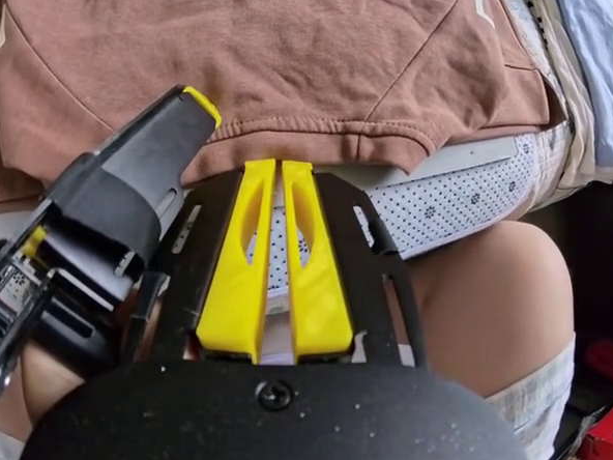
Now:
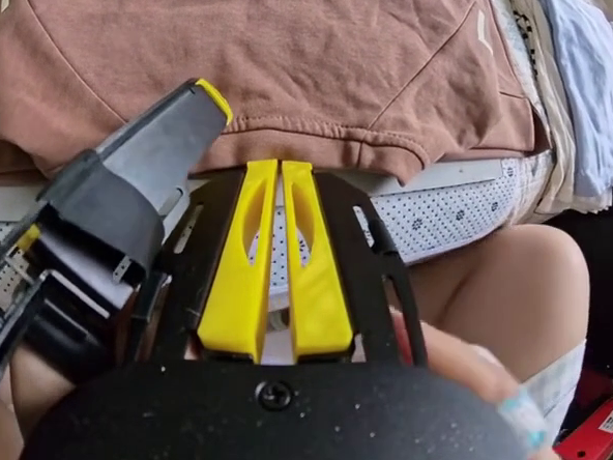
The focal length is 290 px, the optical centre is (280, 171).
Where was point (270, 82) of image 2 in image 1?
[261, 83]
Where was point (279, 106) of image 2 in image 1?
[272, 106]
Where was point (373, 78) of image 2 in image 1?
[367, 67]
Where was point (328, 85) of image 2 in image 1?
[321, 80]
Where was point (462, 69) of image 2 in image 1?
[462, 47]
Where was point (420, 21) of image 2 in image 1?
[413, 1]
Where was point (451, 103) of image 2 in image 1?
[454, 83]
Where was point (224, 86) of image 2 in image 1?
[216, 92]
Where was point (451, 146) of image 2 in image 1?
[458, 128]
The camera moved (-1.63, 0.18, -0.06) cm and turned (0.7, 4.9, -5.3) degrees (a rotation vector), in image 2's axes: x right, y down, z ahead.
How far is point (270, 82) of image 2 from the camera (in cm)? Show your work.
In image 1: (261, 83)
Lens distortion: small
Corrected for the turn = (261, 83) rotated by (-0.7, -4.9, 5.3) degrees = (244, 84)
Parallax in x = 244 − 270 = -26 px
Pixels from centre = 244 − 280 = -36 px
Depth = (focal length × move right − pixels from centre × move ahead) ÷ parallax = (290 × (-1.63) − (-36) × (-0.06)) ÷ (-26) = (-472.7 − 2.16) ÷ (-26) = -474.86 ÷ (-26) = 18.3 cm
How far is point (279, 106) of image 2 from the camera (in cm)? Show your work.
In image 1: (272, 106)
Lens distortion: small
Corrected for the turn = (272, 106) rotated by (-0.7, -4.9, 5.3) degrees = (253, 108)
Parallax in x = 253 − 279 = -26 px
Pixels from centre = 253 − 280 = -27 px
Depth = (focal length × move right − pixels from centre × move ahead) ÷ parallax = (290 × (-1.63) − (-27) × (-0.06)) ÷ (-26) = (-472.7 − 1.62) ÷ (-26) = -474.32 ÷ (-26) = 18.2 cm
